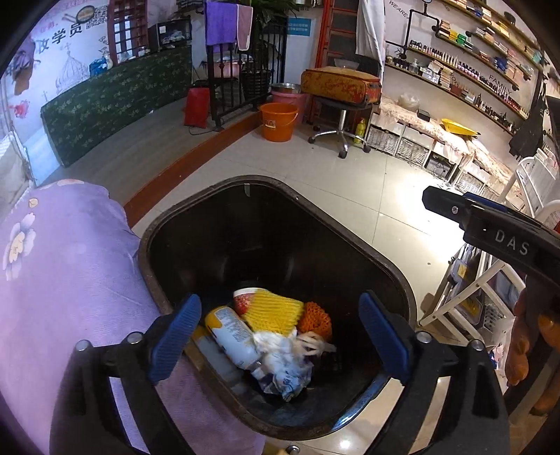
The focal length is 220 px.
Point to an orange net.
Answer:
(316, 320)

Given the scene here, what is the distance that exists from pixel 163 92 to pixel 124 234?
2612 millimetres

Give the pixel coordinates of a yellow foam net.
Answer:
(273, 311)

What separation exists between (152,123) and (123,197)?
1.145 meters

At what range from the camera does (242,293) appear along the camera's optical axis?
42.3 centimetres

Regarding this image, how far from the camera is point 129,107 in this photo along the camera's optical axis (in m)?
1.552

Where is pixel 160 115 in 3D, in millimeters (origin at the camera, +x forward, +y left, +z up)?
(1721, 1256, 1250)

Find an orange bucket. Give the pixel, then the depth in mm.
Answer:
[278, 120], 1419 mm

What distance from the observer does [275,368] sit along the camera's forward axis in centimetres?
28.2

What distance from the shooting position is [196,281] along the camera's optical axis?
337 mm

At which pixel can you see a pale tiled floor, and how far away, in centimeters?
(350,182), 128.2 centimeters

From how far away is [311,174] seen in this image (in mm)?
1310

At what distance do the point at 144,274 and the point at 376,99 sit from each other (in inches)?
65.01

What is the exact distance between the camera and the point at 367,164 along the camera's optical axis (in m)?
1.444

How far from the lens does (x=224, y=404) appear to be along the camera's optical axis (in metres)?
0.118

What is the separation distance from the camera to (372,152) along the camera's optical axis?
5.207 ft

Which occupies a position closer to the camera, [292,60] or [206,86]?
[206,86]

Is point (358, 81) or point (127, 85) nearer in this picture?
point (358, 81)

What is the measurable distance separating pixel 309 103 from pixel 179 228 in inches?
74.97

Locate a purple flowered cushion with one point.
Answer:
[70,273]

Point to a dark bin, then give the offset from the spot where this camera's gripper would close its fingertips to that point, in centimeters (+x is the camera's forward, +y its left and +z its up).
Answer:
(280,224), offset (18.0, 0.1, 5.1)

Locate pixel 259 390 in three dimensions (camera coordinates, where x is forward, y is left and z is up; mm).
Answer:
(282, 35, -252)

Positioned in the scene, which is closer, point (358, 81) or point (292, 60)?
point (358, 81)
